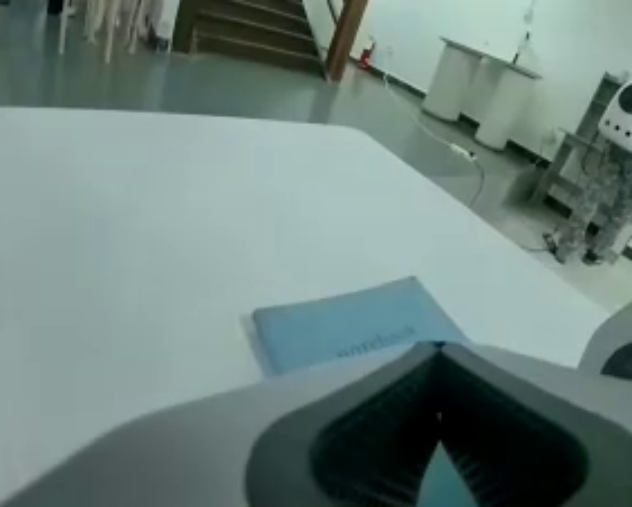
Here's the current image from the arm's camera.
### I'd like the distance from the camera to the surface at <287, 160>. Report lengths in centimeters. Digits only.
46.2

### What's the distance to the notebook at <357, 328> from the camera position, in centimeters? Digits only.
26.0

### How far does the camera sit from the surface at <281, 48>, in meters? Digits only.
2.687

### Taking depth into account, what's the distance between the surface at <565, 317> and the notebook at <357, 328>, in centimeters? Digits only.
25.6

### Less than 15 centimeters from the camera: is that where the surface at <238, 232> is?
Nope

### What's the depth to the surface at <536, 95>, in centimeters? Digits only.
228.0

